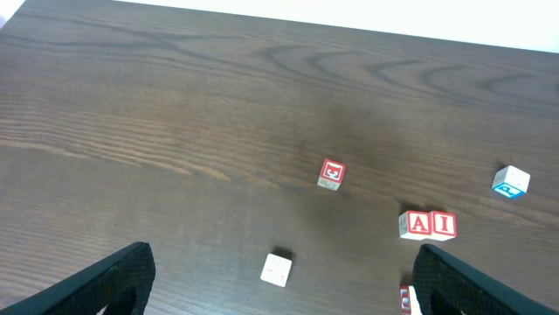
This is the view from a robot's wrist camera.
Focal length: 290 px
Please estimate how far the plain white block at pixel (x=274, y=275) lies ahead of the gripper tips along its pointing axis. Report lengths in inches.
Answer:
6.6 in
